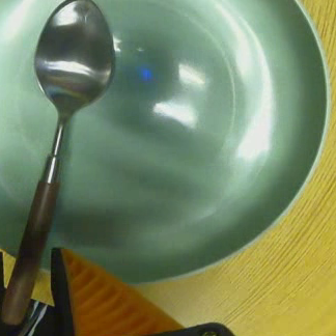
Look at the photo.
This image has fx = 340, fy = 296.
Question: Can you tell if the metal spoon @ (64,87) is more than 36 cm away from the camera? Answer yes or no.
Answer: No.

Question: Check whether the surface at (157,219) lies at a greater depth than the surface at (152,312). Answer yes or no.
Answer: Yes.

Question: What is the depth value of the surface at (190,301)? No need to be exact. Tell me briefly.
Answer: About 23 cm from the camera.

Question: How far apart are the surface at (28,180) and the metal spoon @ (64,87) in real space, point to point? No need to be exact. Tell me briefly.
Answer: Close to 6 cm.

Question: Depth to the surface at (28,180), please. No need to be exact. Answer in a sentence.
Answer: The camera is 18 cm from the surface at (28,180).

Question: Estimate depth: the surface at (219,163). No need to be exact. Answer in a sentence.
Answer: The depth is 19 cm.

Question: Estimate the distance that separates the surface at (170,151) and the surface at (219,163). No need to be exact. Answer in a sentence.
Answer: The distance is about 3 cm.

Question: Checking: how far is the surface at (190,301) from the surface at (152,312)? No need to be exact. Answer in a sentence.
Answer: The distance is about 13 cm.

